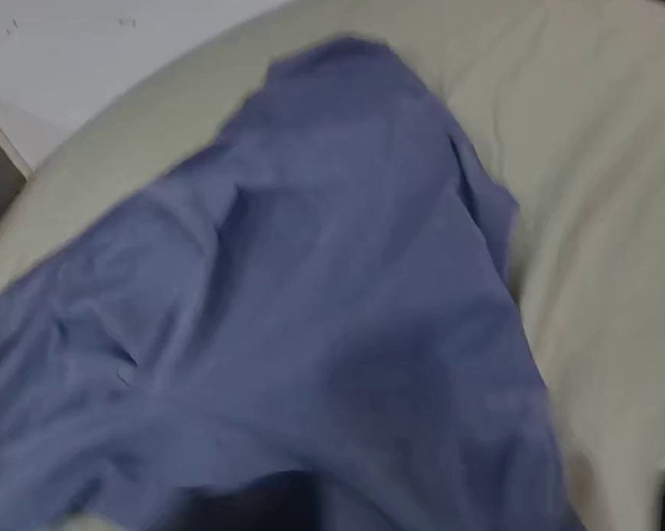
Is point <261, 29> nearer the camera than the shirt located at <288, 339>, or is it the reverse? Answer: The shirt located at <288, 339>.
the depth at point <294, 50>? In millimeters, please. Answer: Approx. 574 millimeters.
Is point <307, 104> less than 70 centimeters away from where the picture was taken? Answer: Yes.
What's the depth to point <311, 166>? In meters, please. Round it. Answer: Approx. 0.33 meters.
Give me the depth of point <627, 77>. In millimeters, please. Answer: Approx. 267 millimeters.
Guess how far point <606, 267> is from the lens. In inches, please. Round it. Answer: Approx. 7 inches.
